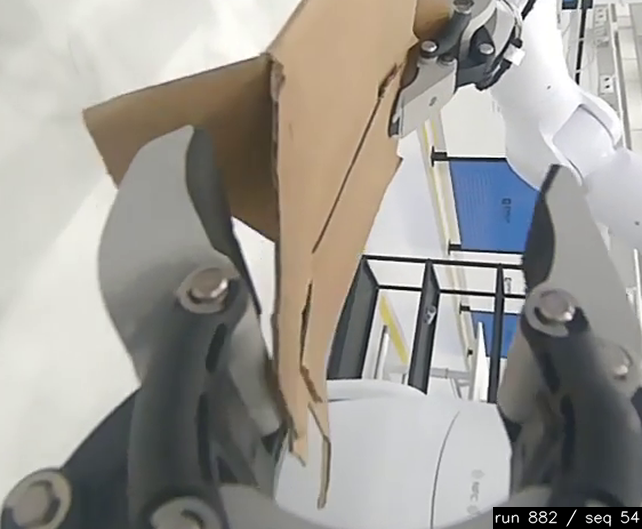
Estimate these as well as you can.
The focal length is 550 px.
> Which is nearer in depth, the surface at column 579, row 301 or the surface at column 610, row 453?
The closer one is the surface at column 610, row 453.
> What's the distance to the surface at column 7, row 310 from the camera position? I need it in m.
Around 0.318 m.
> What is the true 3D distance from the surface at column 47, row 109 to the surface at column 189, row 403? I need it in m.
Best guess: 0.301 m.
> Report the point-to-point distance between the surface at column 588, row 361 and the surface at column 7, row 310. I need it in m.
I get 0.317 m.
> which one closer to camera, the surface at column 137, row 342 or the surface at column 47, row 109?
The surface at column 137, row 342, by the look of it.
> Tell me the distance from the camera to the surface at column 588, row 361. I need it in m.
0.079 m or so.
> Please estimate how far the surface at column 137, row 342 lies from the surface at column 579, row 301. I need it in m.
Close to 0.071 m.
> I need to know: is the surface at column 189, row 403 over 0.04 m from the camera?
yes
